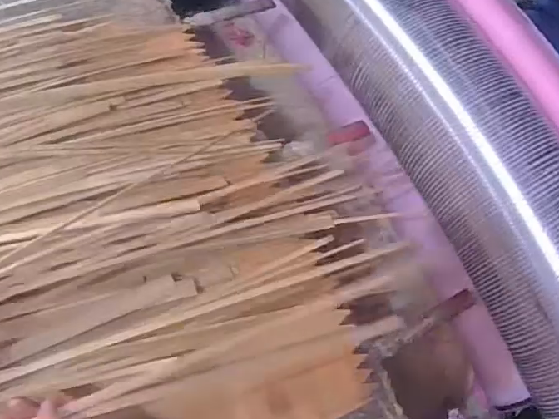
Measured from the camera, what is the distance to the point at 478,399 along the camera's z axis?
1.126 meters

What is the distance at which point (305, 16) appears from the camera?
0.814m

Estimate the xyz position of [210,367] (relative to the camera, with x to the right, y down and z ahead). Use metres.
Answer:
(-0.072, 0.166, 0.518)

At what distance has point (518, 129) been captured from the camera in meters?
0.634

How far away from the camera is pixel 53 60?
0.646 meters

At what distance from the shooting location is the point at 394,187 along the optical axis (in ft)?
3.297

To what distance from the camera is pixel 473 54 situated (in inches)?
26.36

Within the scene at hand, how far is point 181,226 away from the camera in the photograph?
1.912ft

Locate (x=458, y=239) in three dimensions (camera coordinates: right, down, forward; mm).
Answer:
(247, 37, 678)

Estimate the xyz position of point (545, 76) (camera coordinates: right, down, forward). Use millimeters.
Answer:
(385, -200, 655)

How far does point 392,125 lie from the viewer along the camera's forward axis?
28.48 inches

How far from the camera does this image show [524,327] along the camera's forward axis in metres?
0.618
